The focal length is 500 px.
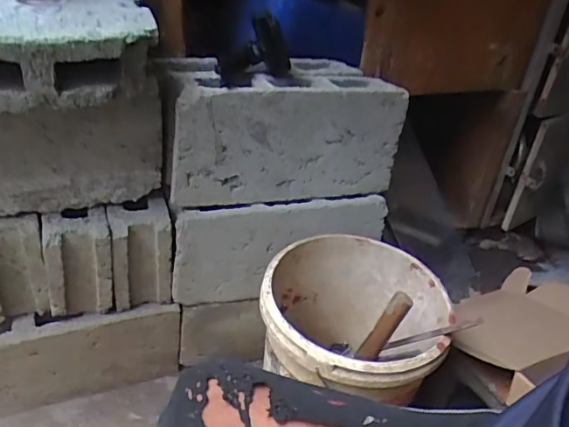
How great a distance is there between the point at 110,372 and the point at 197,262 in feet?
0.977

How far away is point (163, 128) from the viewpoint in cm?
76.6

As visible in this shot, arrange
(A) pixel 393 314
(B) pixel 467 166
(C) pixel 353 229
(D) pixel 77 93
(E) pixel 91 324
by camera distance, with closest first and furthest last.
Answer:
(D) pixel 77 93 < (A) pixel 393 314 < (E) pixel 91 324 < (C) pixel 353 229 < (B) pixel 467 166

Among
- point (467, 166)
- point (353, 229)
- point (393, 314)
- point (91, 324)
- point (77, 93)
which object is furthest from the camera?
point (467, 166)

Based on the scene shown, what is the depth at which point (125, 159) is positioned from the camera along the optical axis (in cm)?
77.6

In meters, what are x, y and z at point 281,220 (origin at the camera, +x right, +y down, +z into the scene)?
(-0.006, 0.013, 0.884)

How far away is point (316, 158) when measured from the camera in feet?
2.892

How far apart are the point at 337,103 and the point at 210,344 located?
1.771 feet

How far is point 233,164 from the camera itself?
81.2 cm

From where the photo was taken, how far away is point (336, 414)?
1.256 feet

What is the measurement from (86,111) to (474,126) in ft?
3.470

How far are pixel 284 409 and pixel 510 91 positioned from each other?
124.6cm

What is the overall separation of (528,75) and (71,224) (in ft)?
3.899

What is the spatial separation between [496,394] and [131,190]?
0.721 m

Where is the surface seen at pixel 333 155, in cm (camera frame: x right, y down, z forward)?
(8.7, -10.4, 89.3)

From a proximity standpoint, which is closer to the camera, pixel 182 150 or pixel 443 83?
pixel 182 150

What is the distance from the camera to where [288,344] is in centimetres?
70.7

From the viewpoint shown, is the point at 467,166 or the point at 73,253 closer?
the point at 73,253

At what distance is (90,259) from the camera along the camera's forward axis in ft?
2.599

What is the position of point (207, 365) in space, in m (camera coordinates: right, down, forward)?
(-0.064, 0.125, 0.413)

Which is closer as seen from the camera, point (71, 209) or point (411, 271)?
point (71, 209)

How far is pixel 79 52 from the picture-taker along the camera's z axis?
0.587 meters

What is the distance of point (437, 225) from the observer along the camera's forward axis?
5.088 ft
